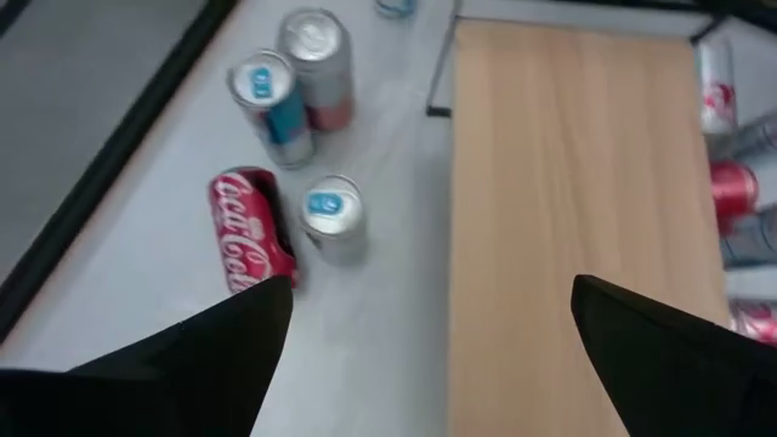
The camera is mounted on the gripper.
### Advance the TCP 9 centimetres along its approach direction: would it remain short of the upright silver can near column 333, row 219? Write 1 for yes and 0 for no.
1

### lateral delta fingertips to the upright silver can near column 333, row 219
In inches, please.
2.1 inches left

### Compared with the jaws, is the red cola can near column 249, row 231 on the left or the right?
left

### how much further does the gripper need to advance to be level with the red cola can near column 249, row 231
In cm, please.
22.2 centimetres

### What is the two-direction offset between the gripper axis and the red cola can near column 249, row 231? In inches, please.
5.3 inches left, 2.7 inches down

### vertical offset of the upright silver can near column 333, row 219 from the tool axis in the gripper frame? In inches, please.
1.5 inches down

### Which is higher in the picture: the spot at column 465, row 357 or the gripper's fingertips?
the gripper's fingertips

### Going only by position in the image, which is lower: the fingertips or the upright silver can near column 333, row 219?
the fingertips

